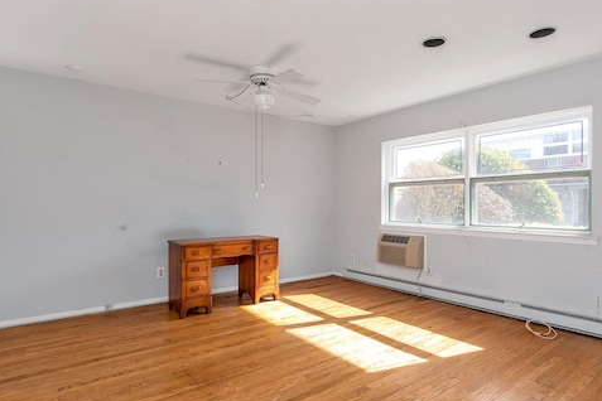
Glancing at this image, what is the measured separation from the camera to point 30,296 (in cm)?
351

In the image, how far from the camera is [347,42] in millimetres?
2923

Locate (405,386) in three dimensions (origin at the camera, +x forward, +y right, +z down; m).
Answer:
(2.31, 0.68, 1.21)

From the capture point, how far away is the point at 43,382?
2336 mm

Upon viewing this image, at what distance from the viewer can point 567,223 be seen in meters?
3.47

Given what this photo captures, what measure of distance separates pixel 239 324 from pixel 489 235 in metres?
2.84

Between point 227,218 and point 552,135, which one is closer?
point 552,135

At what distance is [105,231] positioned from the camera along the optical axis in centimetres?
392

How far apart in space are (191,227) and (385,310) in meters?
2.53

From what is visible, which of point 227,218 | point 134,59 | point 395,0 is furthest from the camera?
point 227,218

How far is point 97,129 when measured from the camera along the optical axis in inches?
153

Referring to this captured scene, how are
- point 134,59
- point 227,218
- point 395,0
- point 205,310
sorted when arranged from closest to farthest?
point 395,0 → point 134,59 → point 205,310 → point 227,218

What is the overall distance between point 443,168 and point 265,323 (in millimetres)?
2866

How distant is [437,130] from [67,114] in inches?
163

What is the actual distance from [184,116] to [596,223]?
4.42 meters

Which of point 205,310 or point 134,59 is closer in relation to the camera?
point 134,59

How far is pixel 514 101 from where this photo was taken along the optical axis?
12.4ft

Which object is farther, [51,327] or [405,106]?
[405,106]

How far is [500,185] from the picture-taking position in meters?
3.98

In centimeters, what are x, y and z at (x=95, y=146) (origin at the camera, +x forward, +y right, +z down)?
(388, -219, -57)

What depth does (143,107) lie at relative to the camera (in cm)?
418

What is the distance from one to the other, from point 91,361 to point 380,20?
3.26m

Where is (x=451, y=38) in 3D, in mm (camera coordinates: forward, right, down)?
(2858, 1167, -1254)
